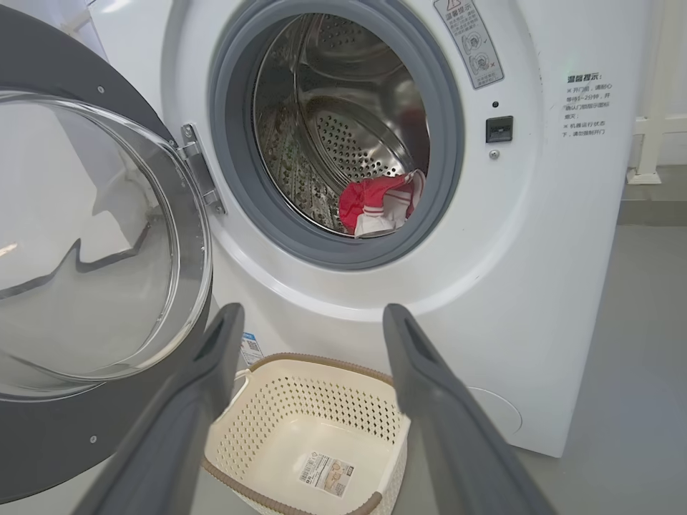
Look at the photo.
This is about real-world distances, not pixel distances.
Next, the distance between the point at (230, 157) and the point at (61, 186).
218 millimetres.
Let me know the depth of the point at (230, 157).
469 millimetres.
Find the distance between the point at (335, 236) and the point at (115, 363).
339 millimetres.
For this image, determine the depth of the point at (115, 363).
321 millimetres.
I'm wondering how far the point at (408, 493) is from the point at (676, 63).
994 millimetres.
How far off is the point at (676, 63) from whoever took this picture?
763 millimetres.
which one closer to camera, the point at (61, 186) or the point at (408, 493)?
The point at (61, 186).
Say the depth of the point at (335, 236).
542 millimetres.
